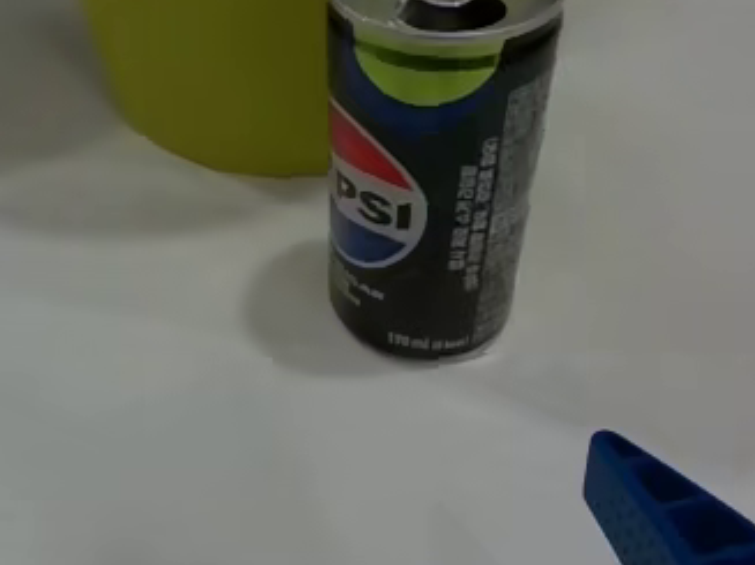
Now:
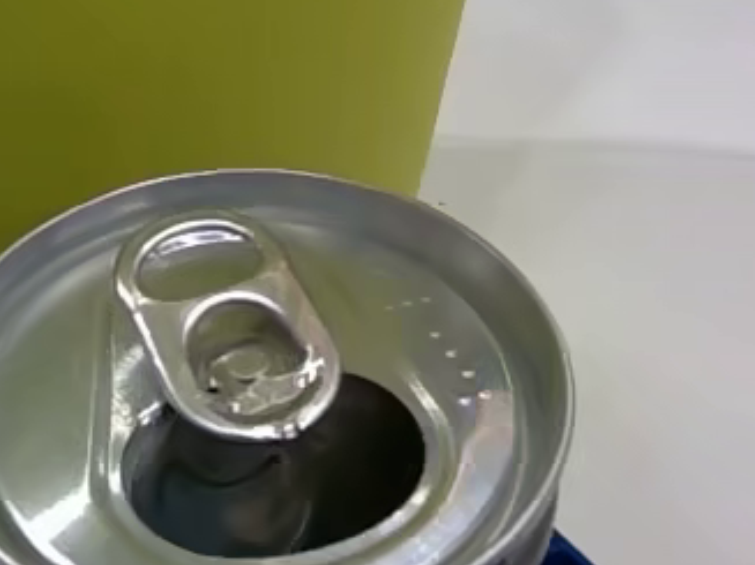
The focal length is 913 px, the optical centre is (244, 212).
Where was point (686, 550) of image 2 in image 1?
[660, 208]
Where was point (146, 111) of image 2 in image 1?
out of view
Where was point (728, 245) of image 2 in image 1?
out of view
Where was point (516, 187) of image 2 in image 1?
[618, 7]
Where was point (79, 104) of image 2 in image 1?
out of view
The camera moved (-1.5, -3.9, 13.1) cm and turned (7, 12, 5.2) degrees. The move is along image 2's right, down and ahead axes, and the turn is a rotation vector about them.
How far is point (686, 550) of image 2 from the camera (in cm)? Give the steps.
In image 1: (660, 208)
Lens distortion: small
With the camera's turn undone = (660, 208) rotated by (-7, -12, -5.2) degrees = (451, 290)
Parallax in y = 290 - 550 = -260 px
Pixels from centre = 290 - 212 = 78 px
Depth = (focal length * move down - pixels from centre * move ahead) / parallax = (913 * (-3.9) - 78 * 13.1) / (-260) = (-3560.7 - 1021.8) / (-260) = -4582.5 / (-260) = 17.6 cm
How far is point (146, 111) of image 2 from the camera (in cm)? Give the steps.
In image 1: out of view, so can't triangulate
Estimated depth ≈ 11.4 cm
